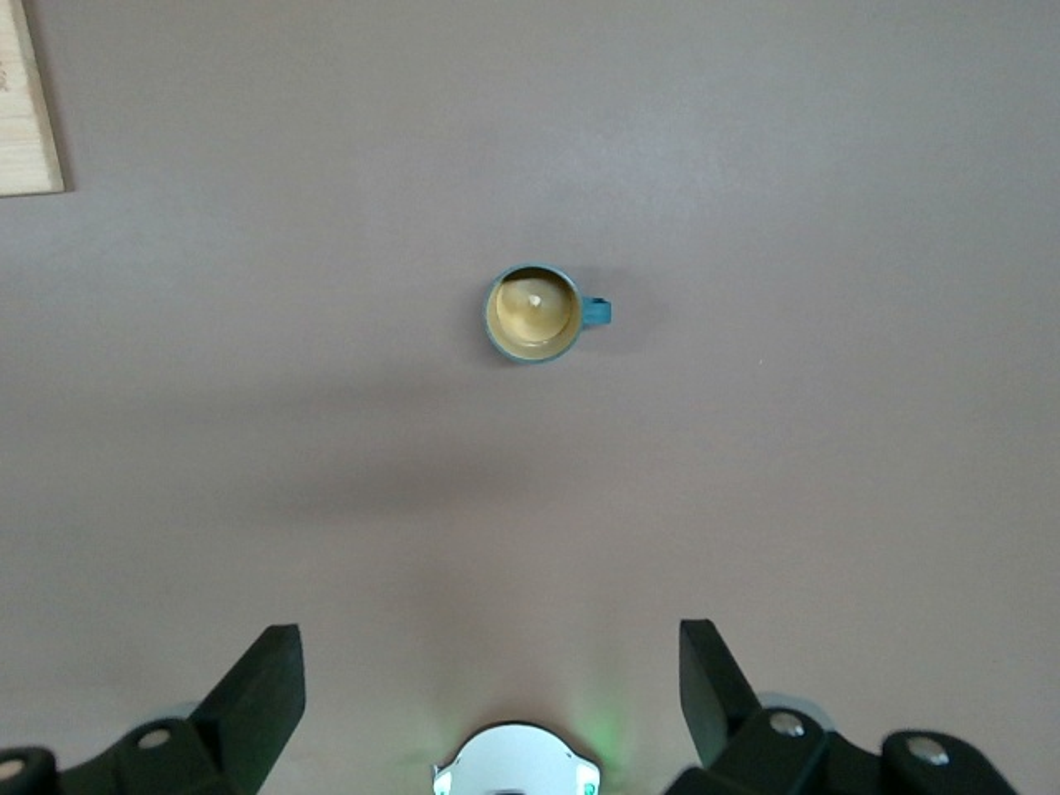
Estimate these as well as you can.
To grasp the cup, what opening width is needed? Around 9.2 cm
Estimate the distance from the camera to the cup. Around 60.9 cm
